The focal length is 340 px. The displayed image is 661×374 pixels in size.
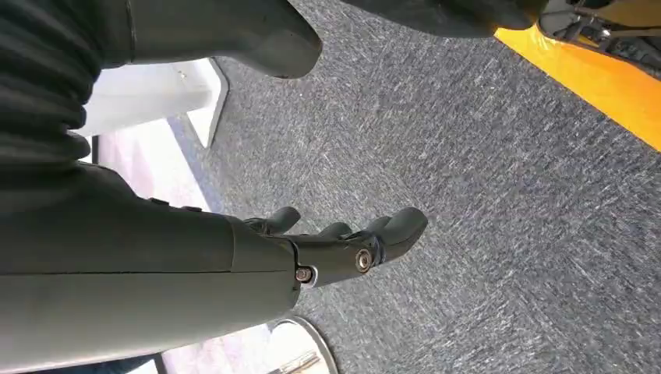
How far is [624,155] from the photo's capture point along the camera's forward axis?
0.47m

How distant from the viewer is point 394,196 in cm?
77.8

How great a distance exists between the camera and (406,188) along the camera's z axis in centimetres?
75.0

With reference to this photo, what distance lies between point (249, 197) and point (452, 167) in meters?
0.83

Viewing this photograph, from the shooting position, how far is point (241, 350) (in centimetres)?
149.2

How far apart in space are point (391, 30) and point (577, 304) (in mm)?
624

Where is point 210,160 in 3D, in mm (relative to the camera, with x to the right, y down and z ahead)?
(-535, -130, 1489)

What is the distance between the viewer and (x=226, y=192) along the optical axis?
1.42 meters

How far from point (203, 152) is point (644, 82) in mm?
1471

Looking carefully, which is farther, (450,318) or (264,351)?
(264,351)

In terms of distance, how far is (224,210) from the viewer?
1.46 metres

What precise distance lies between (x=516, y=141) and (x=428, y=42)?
26.3 cm

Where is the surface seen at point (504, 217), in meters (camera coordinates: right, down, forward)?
(0.310, 0.051, 0.600)

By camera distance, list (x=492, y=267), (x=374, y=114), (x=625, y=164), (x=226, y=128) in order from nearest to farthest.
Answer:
(x=625, y=164), (x=492, y=267), (x=374, y=114), (x=226, y=128)

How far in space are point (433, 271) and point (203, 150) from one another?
117.4cm

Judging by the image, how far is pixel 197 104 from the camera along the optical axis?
4.437 ft

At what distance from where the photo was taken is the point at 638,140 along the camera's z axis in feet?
1.50

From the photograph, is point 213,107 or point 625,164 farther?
point 213,107

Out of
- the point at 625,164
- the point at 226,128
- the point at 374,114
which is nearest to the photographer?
the point at 625,164

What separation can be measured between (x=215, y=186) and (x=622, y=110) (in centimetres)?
138.0

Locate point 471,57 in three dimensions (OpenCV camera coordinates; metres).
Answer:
(0.255, -0.240, 0.608)

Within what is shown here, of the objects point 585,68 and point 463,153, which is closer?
point 585,68

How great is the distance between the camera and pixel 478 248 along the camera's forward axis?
2.117 ft
